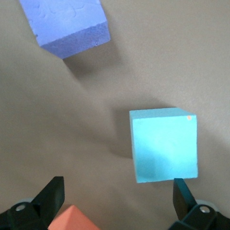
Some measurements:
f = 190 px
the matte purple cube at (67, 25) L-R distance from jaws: left: 1.6 inches
